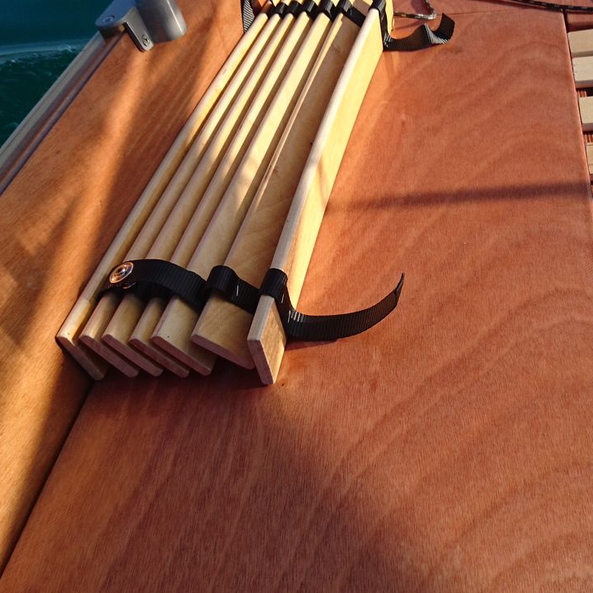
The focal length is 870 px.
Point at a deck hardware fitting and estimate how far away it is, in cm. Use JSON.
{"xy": [143, 14], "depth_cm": 100.4}
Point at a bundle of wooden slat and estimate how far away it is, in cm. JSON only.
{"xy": [235, 195], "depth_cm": 92.5}
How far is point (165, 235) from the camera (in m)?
0.872
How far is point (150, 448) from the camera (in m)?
0.805
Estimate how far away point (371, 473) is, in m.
0.775
